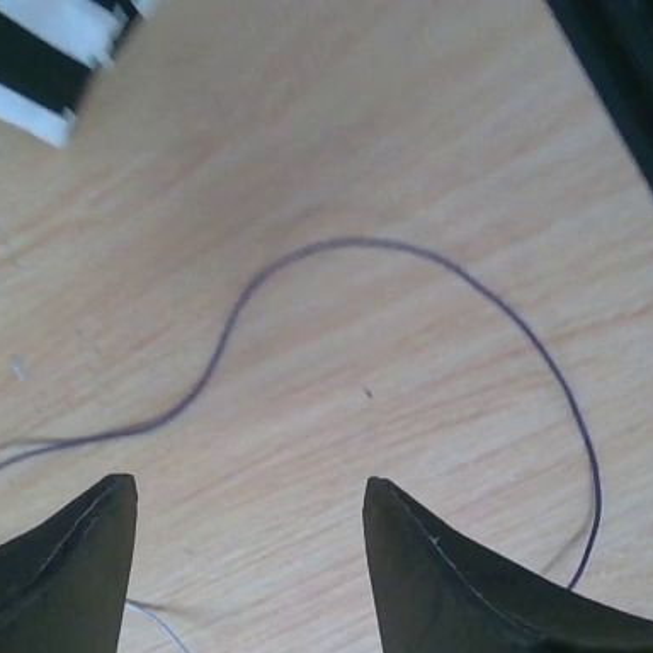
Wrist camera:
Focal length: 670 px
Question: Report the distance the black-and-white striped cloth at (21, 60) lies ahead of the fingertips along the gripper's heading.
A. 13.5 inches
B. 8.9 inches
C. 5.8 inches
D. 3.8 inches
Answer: C. 5.8 inches

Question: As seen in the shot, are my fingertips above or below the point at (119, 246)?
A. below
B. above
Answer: A. below

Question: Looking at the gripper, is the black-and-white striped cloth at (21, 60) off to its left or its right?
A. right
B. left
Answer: B. left

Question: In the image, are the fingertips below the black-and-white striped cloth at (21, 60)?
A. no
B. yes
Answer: B. yes

